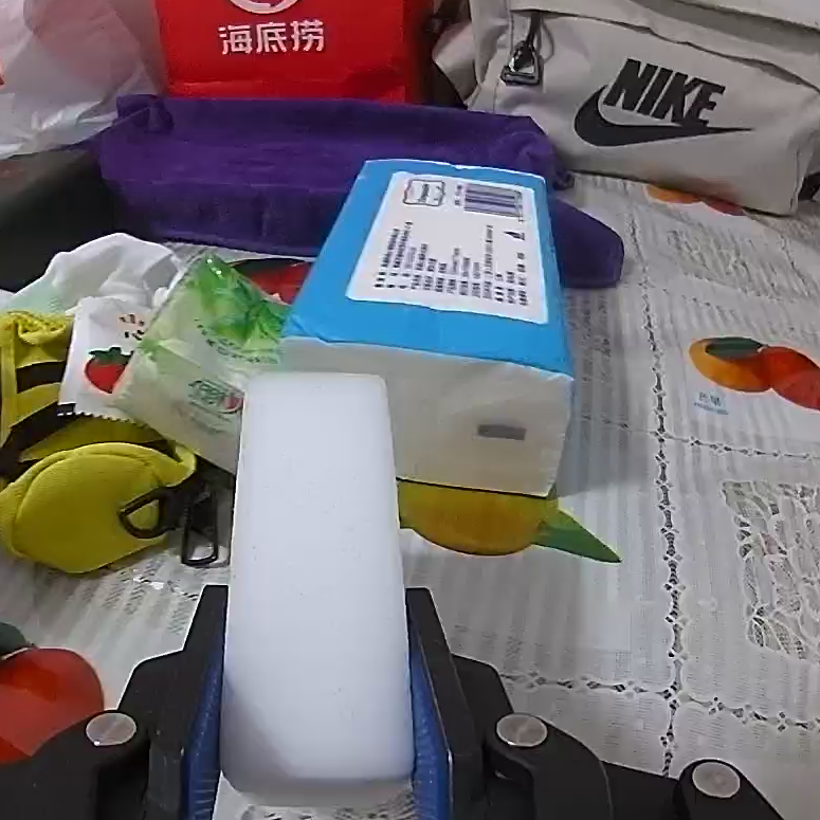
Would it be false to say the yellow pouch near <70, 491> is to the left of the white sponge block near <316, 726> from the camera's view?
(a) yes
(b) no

b

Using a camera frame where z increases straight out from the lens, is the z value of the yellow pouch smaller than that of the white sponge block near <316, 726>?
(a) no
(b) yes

a

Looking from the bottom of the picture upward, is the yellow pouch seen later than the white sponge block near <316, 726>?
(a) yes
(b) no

a

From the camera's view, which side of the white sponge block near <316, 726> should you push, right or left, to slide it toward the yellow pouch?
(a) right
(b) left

a

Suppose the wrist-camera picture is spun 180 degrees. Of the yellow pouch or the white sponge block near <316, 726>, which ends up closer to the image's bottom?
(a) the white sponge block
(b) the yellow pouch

b

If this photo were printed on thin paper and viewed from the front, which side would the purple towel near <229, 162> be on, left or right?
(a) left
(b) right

a

